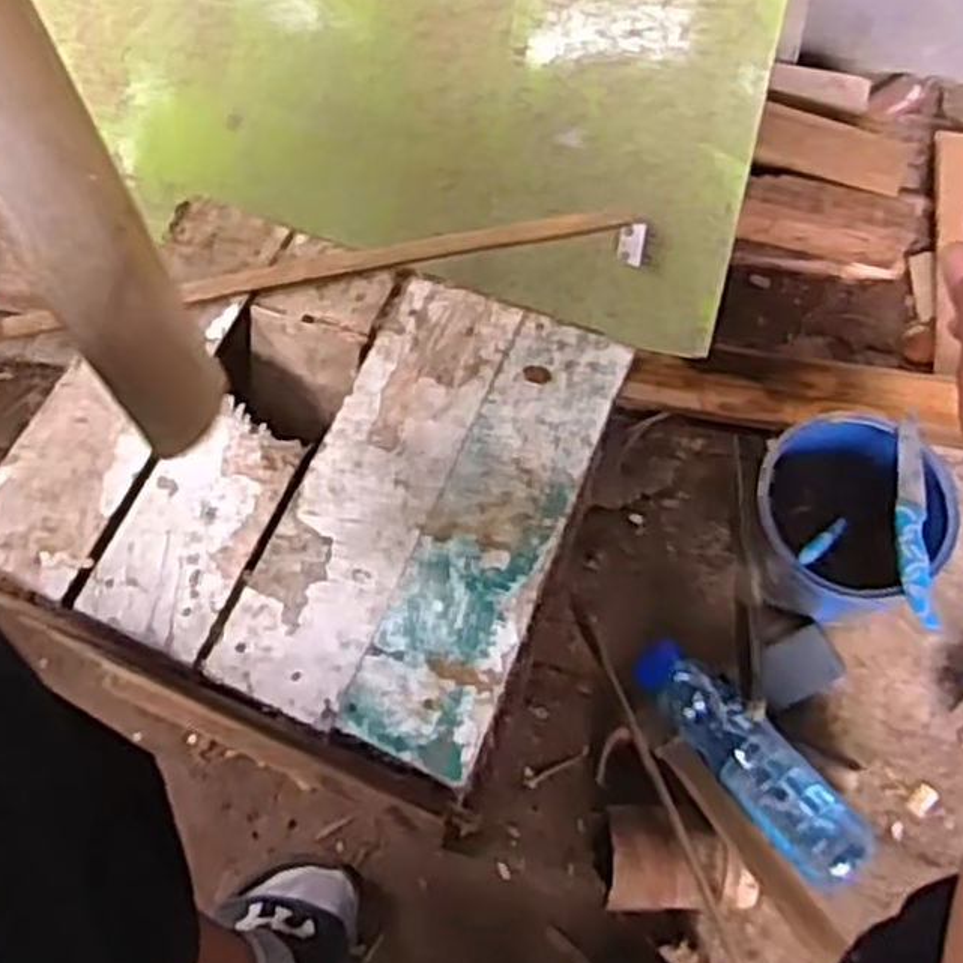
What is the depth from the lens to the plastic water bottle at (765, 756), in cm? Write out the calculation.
Opposite edges: (643, 651), (859, 876)
Actual span across the line of sight ≈ 24.1 cm
Span in the image = √((859 - 643)² + (876 - 651)²) = 312 px
Focal length ≈ 1060 px
Depth = focal length · actual span / span in the image = 1060 · 24.1 / 312 = 81.9 cm
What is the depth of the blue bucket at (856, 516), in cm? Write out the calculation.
Opposite edges: (852, 416), (852, 619)
Actual span across the line of sight ≈ 17.1 cm
Span in the image = 619 - 416 = 203 px
Depth = focal length · actual span / span in the image = 1060 · 17.1 / 203 = 89.3 cm
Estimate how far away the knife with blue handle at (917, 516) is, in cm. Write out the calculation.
Opposite edges: (903, 427), (924, 631)
Actual span across the line of sight ≈ 16.2 cm
Span in the image = √((924 - 903)² + (631 - 427)²) = 205 px
Depth = focal length · actual span / span in the image = 1060 · 16.2 / 205 = 83.8 cm
